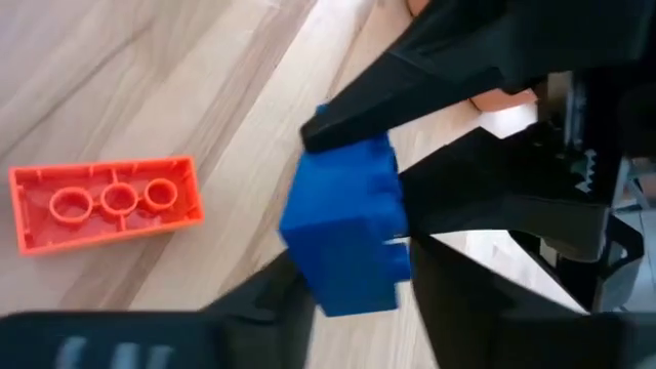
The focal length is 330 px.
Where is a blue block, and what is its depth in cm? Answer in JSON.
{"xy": [344, 214], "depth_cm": 6.8}
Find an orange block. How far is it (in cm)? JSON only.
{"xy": [85, 204], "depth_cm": 13.2}
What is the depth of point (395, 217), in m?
0.068
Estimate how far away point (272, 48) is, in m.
0.236
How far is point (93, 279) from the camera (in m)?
0.141
